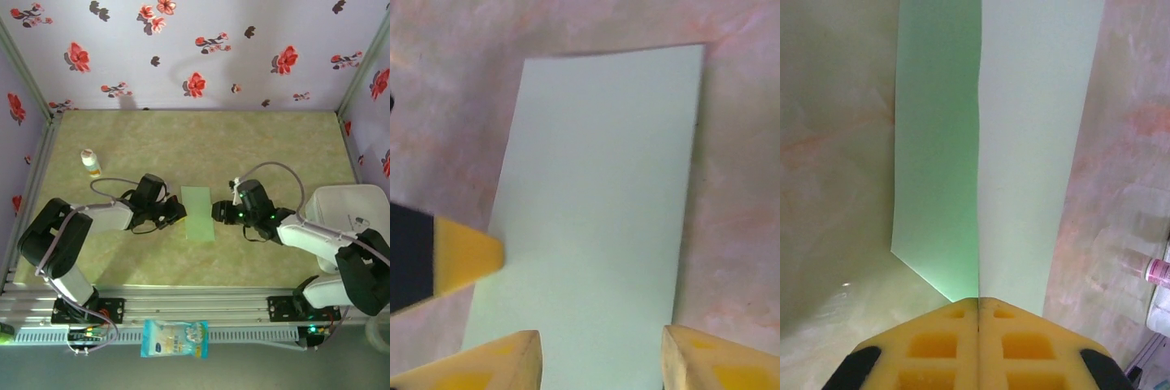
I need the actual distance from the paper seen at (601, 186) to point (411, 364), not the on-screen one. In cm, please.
Approximately 20.0 cm.
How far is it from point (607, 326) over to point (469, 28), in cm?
Approximately 26.7 cm.
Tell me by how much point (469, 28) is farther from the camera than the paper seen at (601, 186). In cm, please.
Approximately 11.0 cm.
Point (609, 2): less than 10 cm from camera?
No.
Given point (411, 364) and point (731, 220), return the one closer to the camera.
Point (731, 220).
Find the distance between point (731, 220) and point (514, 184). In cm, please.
Approximately 13.9 cm.
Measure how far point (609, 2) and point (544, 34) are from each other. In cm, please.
Approximately 5.2 cm.
